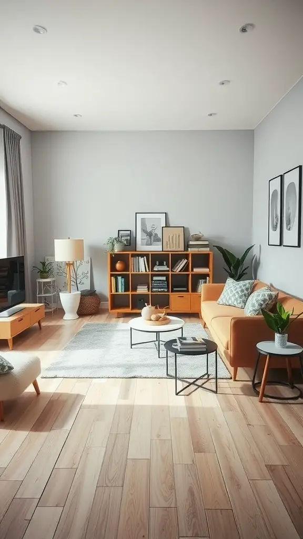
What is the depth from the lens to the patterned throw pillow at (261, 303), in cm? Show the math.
Opposite edges: (271, 287), (247, 316)
True span parallel to the image plane ≈ 35.6 cm
Apparent span = √((271 − 247)² + (316 − 287)²) = 38 px
Focal length ≈ 400 px
Depth = focal length × true span / apparent span = 400 × 35.6 / 38 = 374.7 cm
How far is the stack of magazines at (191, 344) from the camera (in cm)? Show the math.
Opposite edges: (176, 345), (206, 345)
True span parallel to the image plane ≈ 23.1 cm
Apparent span = 206 − 176 = 30 px
Depth = focal length × true span / apparent span = 400 × 23.1 / 30 = 308.0 cm
